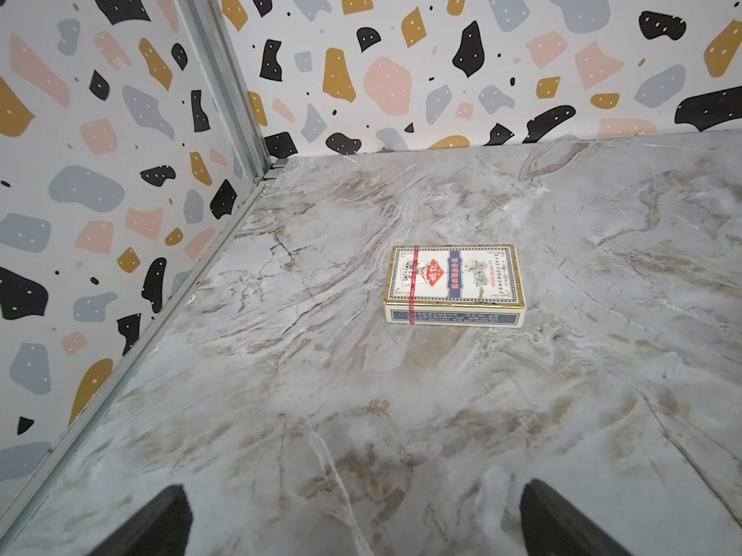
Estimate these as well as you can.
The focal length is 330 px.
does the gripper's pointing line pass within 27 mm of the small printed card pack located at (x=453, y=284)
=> No.
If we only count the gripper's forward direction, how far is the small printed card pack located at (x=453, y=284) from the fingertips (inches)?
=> Still 5.7 in.
